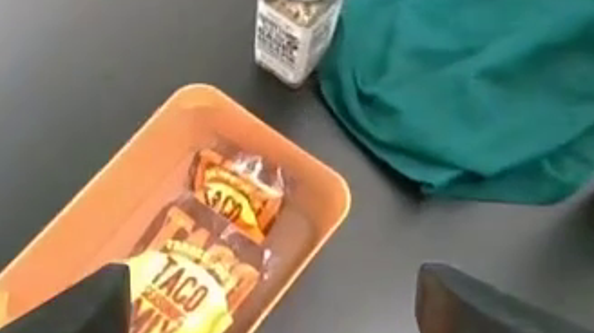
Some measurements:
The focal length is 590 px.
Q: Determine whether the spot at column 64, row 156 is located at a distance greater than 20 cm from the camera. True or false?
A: true
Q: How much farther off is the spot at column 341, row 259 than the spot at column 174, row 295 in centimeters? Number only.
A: 5.6
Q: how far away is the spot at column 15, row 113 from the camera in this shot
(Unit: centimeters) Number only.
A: 41.4
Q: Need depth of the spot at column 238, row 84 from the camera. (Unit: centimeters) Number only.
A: 44.0
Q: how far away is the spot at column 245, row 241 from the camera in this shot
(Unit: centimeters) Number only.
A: 34.6
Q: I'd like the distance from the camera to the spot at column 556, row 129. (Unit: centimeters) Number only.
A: 42.0
